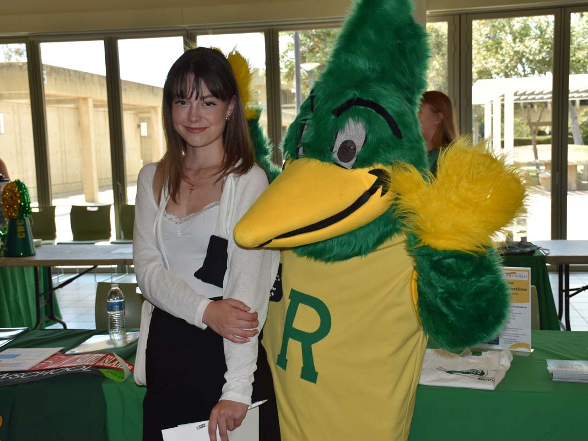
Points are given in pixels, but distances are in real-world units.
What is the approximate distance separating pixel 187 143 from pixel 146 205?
0.63 feet

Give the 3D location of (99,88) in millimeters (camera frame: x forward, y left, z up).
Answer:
(6499, 2351, 1595)

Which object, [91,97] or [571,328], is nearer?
[571,328]

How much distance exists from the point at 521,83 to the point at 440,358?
5011mm

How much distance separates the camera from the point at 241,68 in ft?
4.64

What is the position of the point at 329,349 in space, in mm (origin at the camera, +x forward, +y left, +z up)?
(1101, -72, -263)

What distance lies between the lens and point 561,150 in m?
5.83

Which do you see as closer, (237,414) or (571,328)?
(237,414)

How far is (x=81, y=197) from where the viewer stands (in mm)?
6835

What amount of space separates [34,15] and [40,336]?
544 cm

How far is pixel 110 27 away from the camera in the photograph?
618 cm

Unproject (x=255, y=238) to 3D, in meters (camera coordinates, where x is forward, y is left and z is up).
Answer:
(0.96, 0.07, -0.03)

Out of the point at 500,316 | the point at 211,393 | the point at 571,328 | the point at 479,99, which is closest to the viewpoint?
the point at 500,316

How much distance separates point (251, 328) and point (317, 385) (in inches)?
7.2

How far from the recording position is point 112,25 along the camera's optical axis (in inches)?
243

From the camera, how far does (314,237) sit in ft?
3.26

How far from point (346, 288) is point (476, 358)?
0.77 m

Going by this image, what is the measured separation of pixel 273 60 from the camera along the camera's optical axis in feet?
20.2

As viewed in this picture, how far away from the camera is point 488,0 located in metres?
5.60

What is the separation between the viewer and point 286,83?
623cm

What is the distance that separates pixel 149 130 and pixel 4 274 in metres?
3.29

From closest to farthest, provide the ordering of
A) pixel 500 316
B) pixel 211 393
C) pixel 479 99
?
pixel 500 316 → pixel 211 393 → pixel 479 99

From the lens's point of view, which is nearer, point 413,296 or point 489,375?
point 413,296
